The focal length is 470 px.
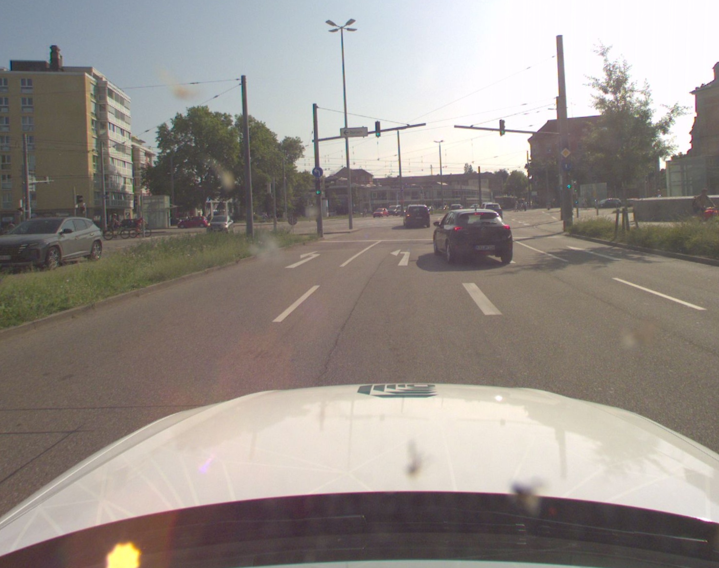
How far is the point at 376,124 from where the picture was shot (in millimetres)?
24772

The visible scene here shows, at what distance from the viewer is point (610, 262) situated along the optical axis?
11.7 metres

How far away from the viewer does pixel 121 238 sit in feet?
120

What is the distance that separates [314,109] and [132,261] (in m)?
15.9

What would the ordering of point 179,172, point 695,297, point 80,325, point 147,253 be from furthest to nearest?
point 179,172 > point 147,253 > point 695,297 > point 80,325

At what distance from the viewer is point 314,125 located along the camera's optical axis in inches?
992

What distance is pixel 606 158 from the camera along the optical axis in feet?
57.8

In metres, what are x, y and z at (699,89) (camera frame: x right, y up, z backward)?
(30.73, 17.14, -38.84)

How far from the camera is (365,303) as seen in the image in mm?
7737

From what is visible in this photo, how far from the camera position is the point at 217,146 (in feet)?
241

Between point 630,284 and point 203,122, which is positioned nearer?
point 630,284

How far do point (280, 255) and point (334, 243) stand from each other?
4.93 metres

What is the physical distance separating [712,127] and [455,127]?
30.3m

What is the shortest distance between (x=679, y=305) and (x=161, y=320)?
24.8 feet

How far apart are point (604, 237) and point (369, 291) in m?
14.2

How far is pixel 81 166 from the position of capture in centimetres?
6948

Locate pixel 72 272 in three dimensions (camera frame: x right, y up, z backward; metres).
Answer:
(-6.56, 0.32, -11.44)

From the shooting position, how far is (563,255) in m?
13.9

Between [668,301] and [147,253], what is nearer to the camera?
[668,301]

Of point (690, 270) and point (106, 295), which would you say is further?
point (690, 270)

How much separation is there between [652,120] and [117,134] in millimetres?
82650

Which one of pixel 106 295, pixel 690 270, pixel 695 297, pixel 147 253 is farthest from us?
pixel 147 253

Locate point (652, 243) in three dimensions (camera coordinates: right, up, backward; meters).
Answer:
(9.14, 1.21, -14.25)
